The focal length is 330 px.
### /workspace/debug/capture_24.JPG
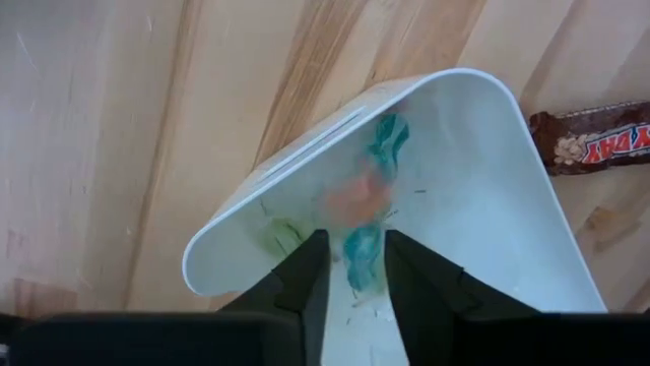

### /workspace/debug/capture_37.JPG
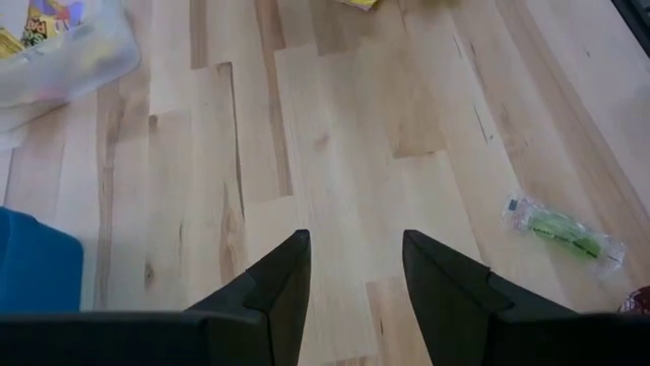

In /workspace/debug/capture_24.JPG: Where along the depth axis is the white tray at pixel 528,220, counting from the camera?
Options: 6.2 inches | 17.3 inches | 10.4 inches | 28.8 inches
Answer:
6.2 inches
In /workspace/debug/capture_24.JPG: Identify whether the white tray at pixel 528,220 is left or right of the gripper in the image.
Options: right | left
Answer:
right
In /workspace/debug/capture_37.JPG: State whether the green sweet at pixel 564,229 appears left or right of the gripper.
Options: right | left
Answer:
right
